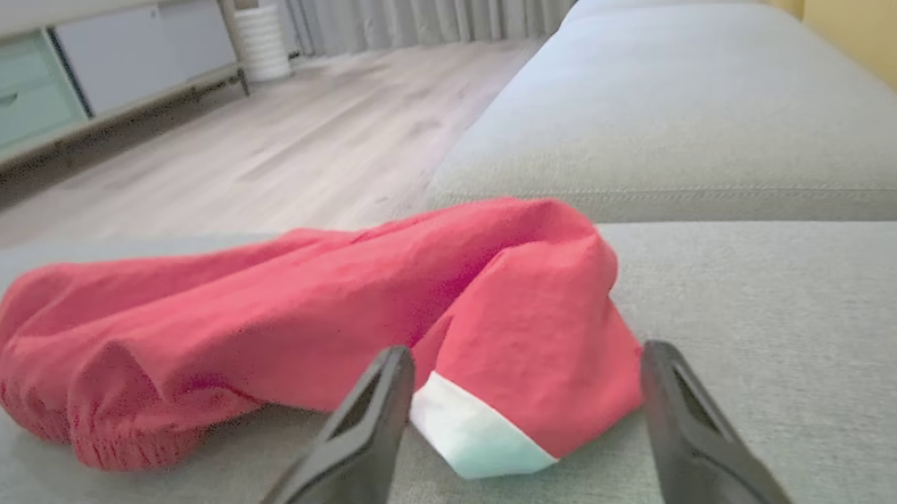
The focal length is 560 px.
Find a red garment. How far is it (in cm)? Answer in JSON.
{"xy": [147, 347], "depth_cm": 18.6}
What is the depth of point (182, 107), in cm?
276.3
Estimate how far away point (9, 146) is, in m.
1.740
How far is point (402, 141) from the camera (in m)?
1.852
